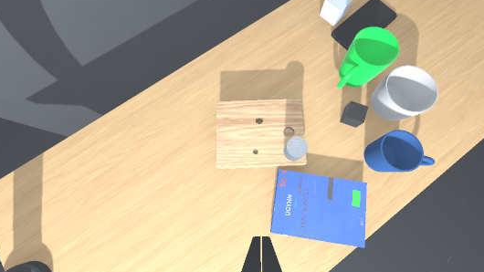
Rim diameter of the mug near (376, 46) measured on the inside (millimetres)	82
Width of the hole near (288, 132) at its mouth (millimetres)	22
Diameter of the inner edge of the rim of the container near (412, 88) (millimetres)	93
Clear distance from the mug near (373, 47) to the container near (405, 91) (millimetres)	12
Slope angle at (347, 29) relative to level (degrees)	0
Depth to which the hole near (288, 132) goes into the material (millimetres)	11
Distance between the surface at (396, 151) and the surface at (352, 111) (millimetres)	122
